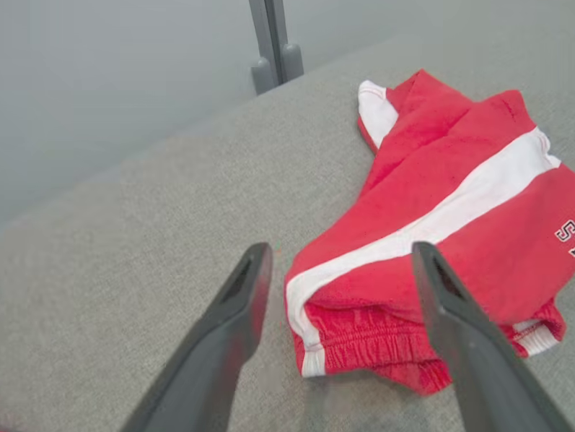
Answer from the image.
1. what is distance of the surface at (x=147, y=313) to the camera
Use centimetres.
26.0 cm
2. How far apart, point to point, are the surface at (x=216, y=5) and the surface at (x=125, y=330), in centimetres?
49.7 cm
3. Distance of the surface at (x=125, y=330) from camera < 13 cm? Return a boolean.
False
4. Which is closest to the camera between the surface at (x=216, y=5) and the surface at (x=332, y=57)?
The surface at (x=216, y=5)
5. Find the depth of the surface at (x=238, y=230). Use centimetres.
28.5 cm
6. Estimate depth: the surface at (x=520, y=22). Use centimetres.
40.7 cm
